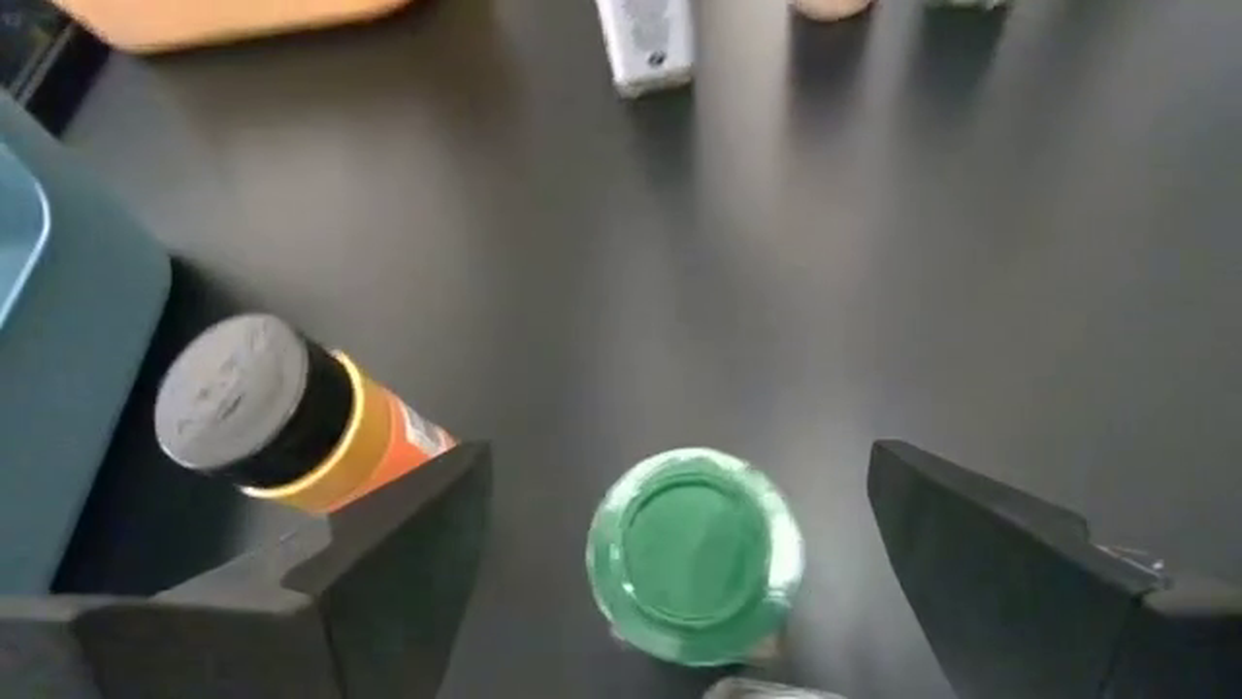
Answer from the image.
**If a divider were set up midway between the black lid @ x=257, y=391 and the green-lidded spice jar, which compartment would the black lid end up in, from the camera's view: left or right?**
Left

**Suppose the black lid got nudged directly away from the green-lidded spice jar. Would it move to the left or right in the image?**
Left

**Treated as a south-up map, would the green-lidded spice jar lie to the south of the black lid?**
No

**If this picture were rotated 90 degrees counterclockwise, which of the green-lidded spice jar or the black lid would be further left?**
The black lid

